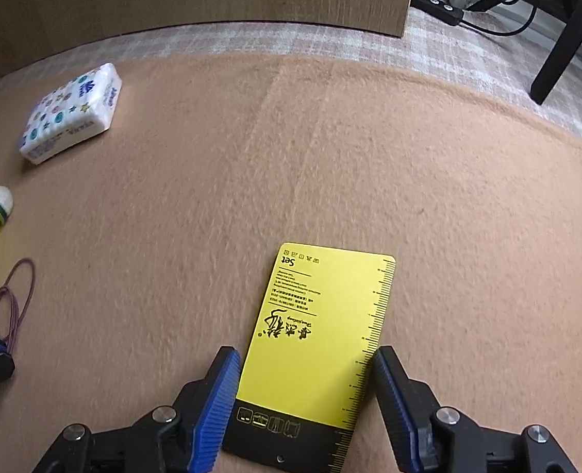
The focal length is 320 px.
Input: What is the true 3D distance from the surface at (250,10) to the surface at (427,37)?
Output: 16.0 centimetres.
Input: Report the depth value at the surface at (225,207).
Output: 16.9 centimetres.
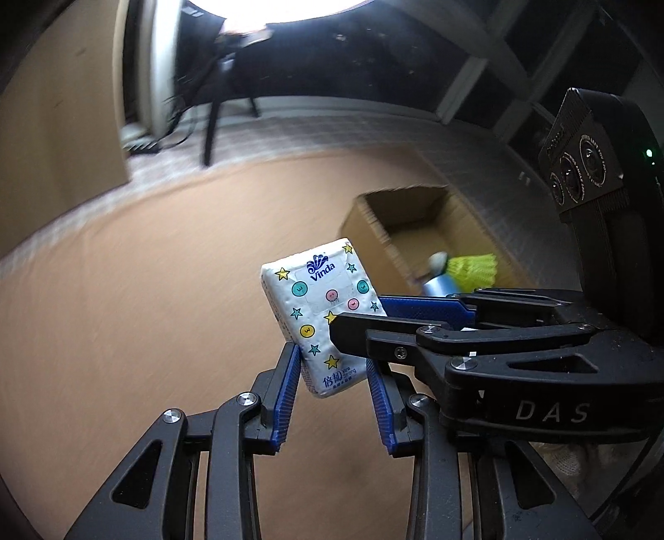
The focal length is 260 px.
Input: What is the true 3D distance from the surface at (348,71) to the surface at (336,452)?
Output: 71.1 centimetres.
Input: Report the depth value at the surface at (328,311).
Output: 11.6 centimetres.
